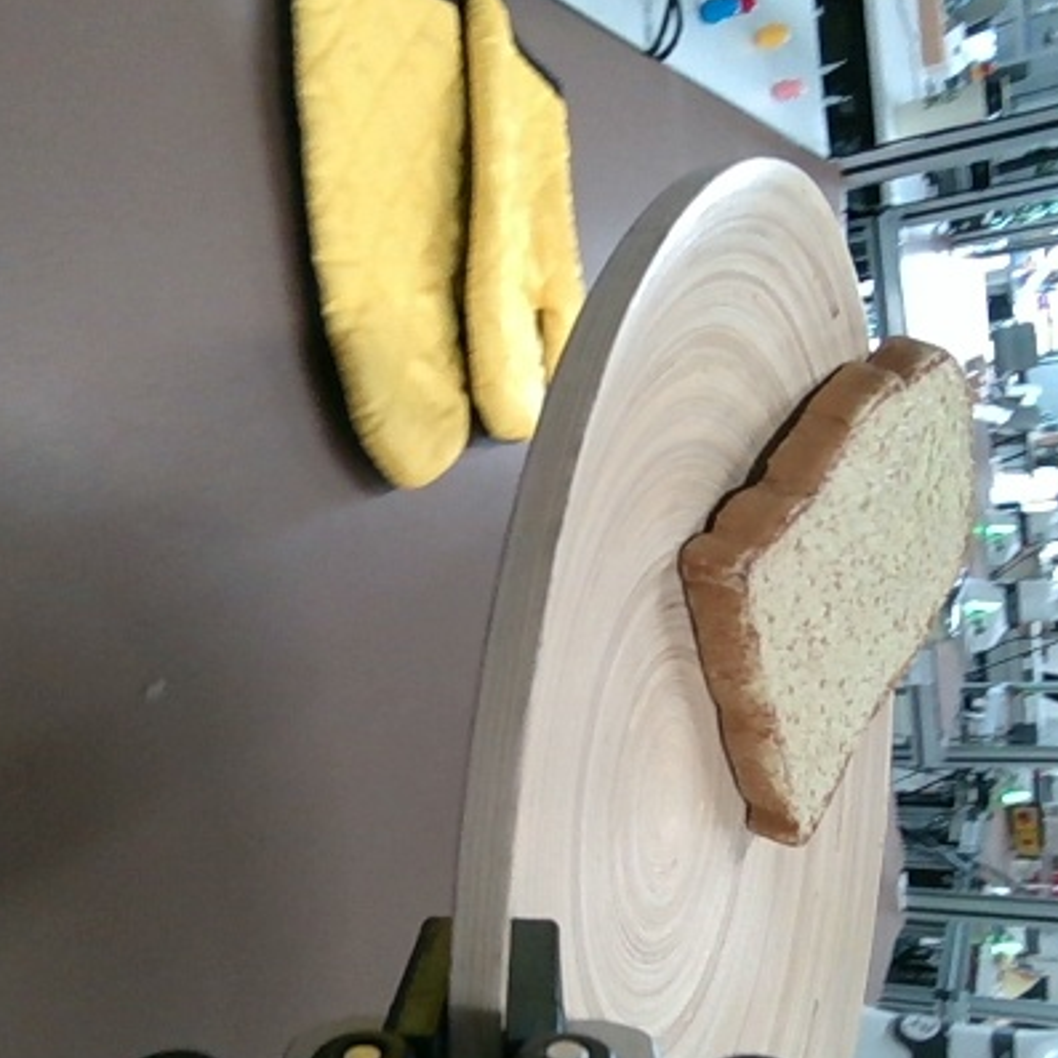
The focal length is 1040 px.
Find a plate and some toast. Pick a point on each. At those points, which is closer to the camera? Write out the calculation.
Plate: at (622, 696), depth ≈ 23.2 cm
Toast: at (835, 595), depth ≈ 29.1 cm
Comparison: 23.2 < 29.1
Closer to the camera: plate
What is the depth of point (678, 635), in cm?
25.7
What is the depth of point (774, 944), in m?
0.32
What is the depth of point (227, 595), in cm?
38.0
